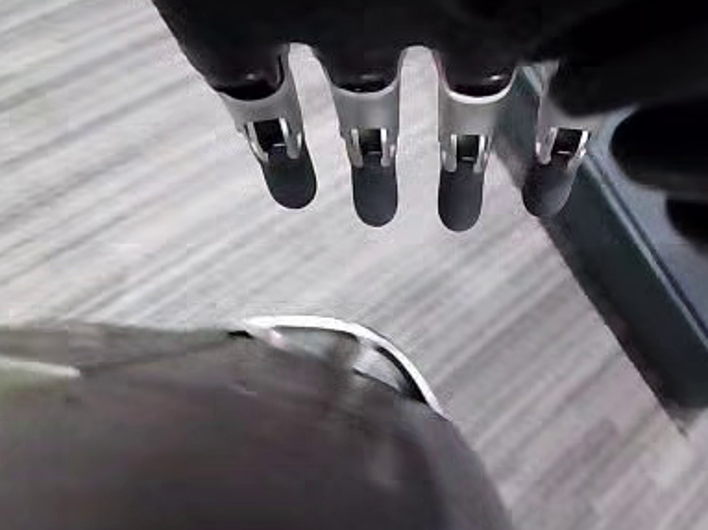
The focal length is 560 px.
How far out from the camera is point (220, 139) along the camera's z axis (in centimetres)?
66.3

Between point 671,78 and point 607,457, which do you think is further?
point 607,457

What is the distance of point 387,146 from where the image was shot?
0.160m

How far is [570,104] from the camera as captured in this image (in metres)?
0.079

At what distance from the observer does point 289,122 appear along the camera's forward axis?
14.7 centimetres

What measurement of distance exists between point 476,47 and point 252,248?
0.565 m

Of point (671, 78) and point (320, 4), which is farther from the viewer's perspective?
point (320, 4)

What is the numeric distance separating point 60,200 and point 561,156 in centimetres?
57.8

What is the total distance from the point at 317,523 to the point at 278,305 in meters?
0.500

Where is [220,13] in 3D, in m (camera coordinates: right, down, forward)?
(-0.018, -0.034, 0.089)

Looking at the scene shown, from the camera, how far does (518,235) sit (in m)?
0.693

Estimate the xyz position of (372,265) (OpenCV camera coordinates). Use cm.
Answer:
(2.3, 0.1, 65.5)

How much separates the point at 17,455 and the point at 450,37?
0.134 meters

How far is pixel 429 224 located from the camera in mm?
679

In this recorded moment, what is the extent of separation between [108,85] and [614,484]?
71.5cm

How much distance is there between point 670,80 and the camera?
0.062 meters

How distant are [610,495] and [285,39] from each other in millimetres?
690

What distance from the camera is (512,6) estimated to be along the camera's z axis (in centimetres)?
6.7

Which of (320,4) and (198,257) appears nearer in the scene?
(320,4)

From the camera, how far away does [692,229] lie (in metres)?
0.078

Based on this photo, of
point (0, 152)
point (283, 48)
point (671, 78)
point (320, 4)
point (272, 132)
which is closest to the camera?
point (671, 78)

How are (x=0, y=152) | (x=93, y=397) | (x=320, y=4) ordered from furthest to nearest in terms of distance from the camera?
(x=0, y=152) → (x=93, y=397) → (x=320, y=4)

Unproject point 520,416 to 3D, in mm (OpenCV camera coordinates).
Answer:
(196, 178, 630)
